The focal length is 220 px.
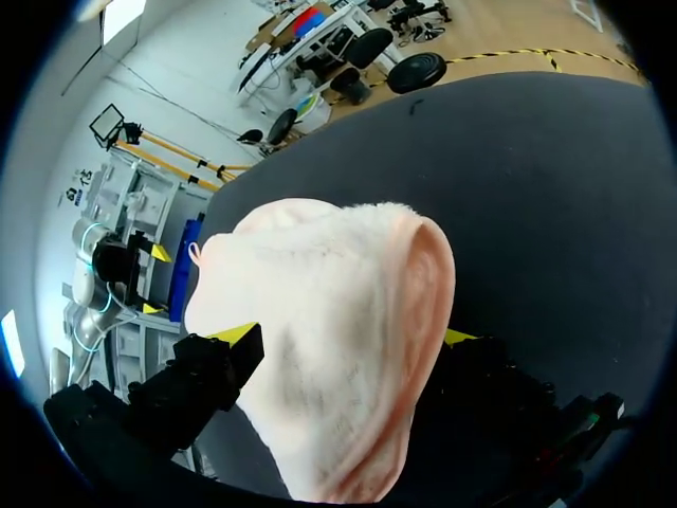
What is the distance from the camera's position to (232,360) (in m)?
0.071

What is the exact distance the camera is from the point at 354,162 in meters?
0.185

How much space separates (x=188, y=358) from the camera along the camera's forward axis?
2.40 inches

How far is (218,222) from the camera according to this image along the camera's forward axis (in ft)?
1.563

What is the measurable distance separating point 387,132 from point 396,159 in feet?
0.114

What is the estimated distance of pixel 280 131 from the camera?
1238 mm

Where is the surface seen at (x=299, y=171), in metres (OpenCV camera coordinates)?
(-0.053, -0.097, 0.253)

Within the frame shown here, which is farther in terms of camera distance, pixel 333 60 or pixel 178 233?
pixel 333 60

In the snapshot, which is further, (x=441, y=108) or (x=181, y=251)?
(x=181, y=251)

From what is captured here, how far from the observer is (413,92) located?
162 mm

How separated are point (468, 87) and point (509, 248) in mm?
136

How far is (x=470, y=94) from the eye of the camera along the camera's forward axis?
4.66 inches

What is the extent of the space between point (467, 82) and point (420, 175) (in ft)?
0.341

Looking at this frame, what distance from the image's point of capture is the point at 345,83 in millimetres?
1305

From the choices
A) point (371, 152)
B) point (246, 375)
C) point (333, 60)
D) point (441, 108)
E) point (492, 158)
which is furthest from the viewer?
point (333, 60)

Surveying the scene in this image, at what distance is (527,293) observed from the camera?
0.075 m

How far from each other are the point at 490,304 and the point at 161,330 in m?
2.143

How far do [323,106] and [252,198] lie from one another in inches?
68.62

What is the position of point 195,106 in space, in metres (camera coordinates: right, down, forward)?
(-1.447, -1.422, 1.448)

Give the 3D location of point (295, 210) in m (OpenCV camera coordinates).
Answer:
(-0.049, -0.043, 0.219)

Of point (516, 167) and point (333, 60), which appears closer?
point (516, 167)

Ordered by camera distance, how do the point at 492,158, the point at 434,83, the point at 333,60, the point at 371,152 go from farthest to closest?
the point at 333,60 → the point at 434,83 → the point at 371,152 → the point at 492,158

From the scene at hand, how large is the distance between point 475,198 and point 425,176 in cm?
3.9
